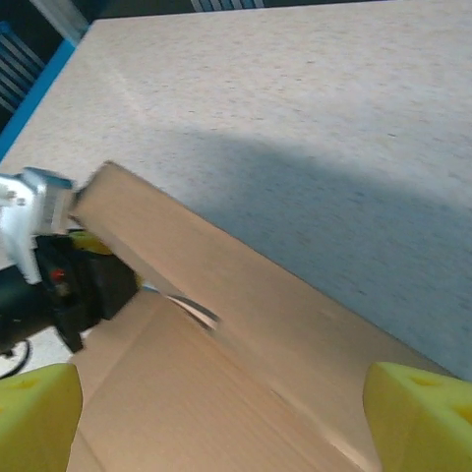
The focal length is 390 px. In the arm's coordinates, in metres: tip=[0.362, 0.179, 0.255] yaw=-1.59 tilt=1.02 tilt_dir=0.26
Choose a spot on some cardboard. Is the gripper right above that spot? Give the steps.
Cardboard: pixel (287, 374)
Going straight down, the gripper lands at: (306, 411)
Gap right in the image ~ -0.006 m
Gap up in the image ~ 0.016 m
Image right, in the arm's axes = (cos(yaw), sin(yaw)) = (cos(-1.59), sin(-1.59)) = (-0.019, -1.000)
Image up, in the arm's axes = (-sin(yaw), cos(yaw)) = (1.000, -0.019)
Move = gap right * image right + gap up * image up = -0.006 * (-0.019, -1.000) + 0.016 * (1.000, -0.019) = (0.016, 0.006) m
New position = tip + move = (0.362, 0.179) + (0.016, 0.006) = (0.378, 0.185) m
Length of the move = sqrt(0.016**2 + 0.006**2) = 0.017 m
Lined up (within 0.02 m)? 0.017 < 0.02, so yes
